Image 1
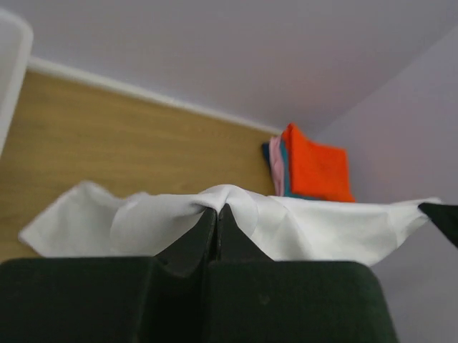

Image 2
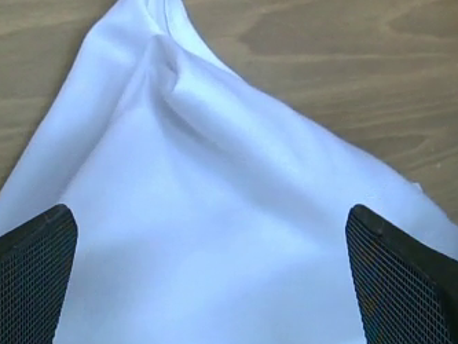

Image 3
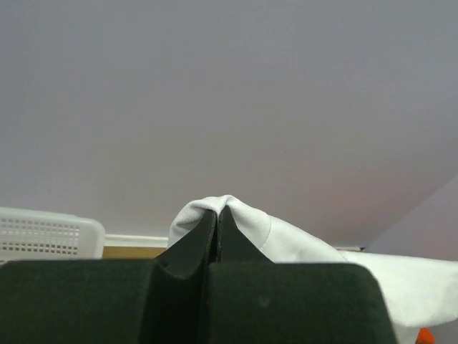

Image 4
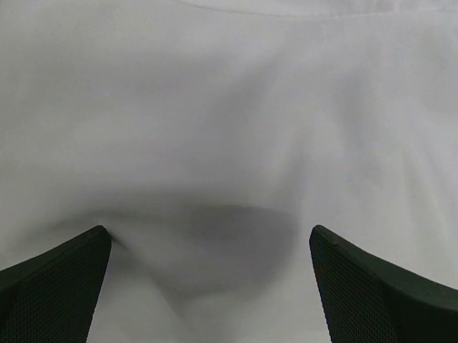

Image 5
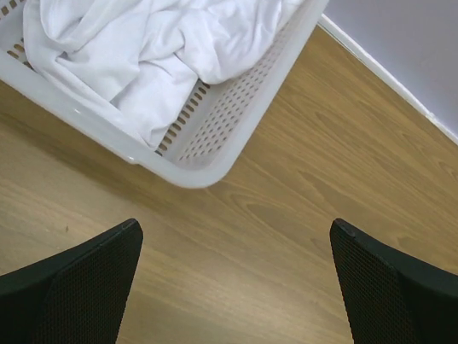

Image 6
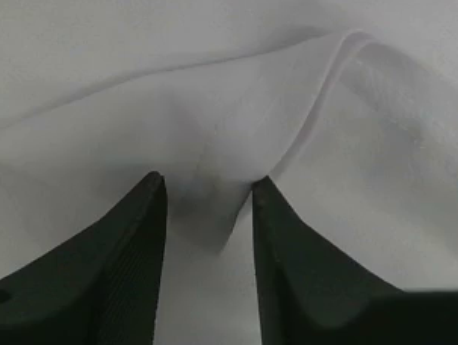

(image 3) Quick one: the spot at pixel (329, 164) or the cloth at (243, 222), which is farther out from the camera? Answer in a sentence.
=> Comparing the cloth at (243, 222) with the spot at pixel (329, 164), the object at greater depth is the spot at pixel (329, 164).
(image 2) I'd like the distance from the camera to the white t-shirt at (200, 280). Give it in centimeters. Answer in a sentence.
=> In camera coordinates, the white t-shirt at (200, 280) has a depth of 24.0 cm.
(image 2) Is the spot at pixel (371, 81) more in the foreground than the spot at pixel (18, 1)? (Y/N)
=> N
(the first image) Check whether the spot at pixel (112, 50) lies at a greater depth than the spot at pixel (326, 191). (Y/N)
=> N
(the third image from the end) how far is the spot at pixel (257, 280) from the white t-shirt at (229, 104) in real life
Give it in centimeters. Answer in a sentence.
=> The straight-line distance between the white t-shirt at (229, 104) and the spot at pixel (257, 280) is 8.3 cm.
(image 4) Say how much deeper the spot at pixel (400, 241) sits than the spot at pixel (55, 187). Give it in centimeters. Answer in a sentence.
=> From the viewpoint, the spot at pixel (400, 241) is farther than the spot at pixel (55, 187) by approximately 4.0 cm.
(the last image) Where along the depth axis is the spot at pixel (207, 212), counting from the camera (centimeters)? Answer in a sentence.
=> From where the picture was taken, the spot at pixel (207, 212) is about 16.5 cm away.
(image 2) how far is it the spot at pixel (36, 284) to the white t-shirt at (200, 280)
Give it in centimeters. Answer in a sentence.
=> The spot at pixel (36, 284) and the white t-shirt at (200, 280) sit about 12.3 cm from each other.
